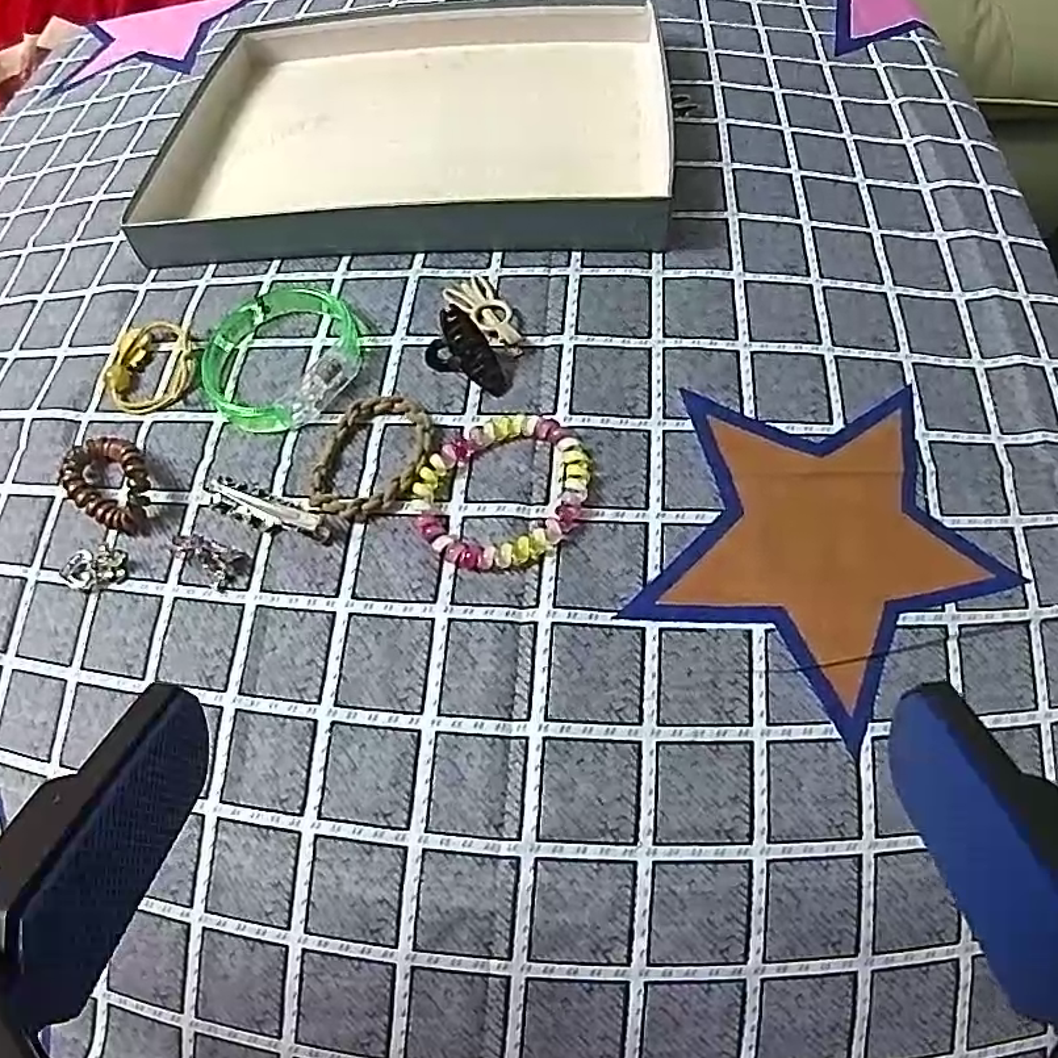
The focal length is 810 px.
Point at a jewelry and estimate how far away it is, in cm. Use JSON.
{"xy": [504, 427], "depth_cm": 33.6}
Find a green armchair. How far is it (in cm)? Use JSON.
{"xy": [1044, 36], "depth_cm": 64.9}
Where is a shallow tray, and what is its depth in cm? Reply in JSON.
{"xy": [504, 125], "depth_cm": 44.5}
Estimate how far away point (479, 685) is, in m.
0.286
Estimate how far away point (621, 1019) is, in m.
0.222
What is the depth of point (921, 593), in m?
0.292
